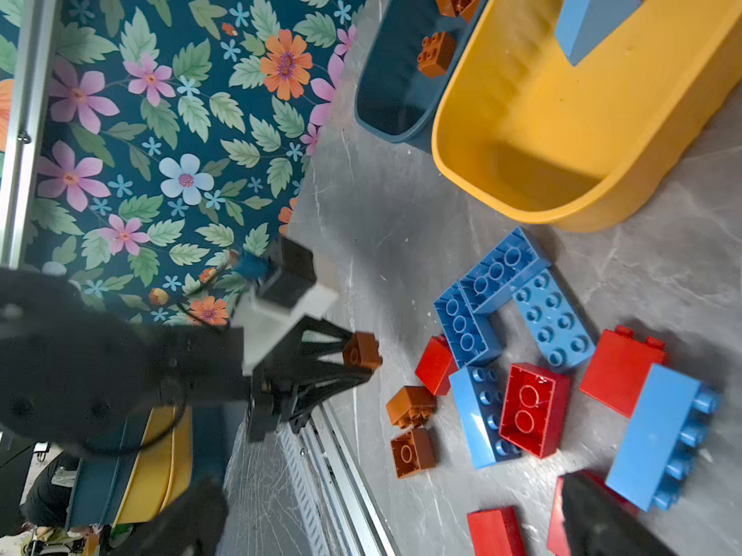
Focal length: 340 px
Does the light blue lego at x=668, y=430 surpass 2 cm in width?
Yes
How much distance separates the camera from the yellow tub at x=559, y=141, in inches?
About 10.2 in
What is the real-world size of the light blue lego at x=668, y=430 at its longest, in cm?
About 6.2 cm
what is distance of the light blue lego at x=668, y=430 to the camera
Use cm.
About 16.2 cm
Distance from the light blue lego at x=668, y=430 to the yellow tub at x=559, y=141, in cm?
About 19.4 cm
